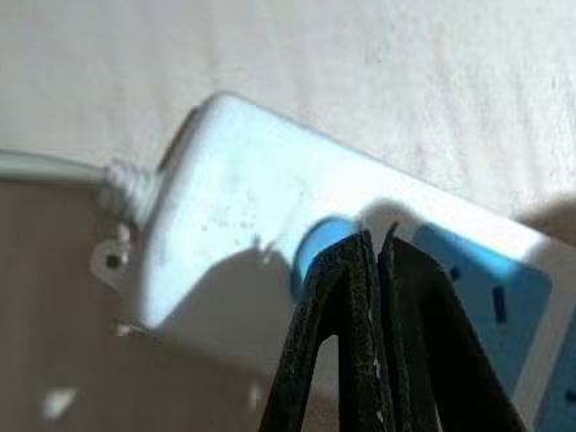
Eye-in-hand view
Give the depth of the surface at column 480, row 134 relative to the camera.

22.9 centimeters

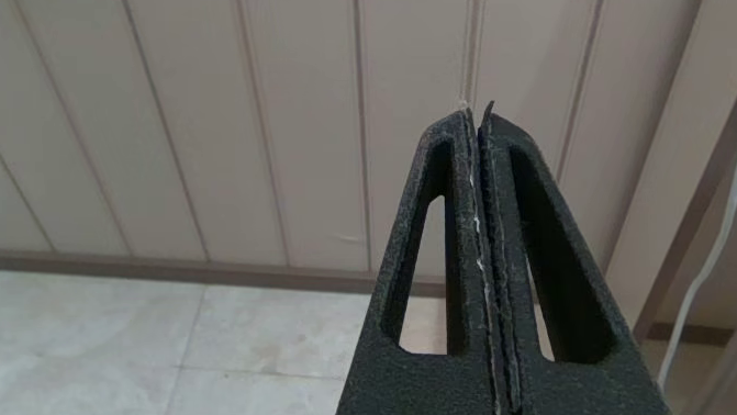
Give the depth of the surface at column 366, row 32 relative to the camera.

72.1 centimeters

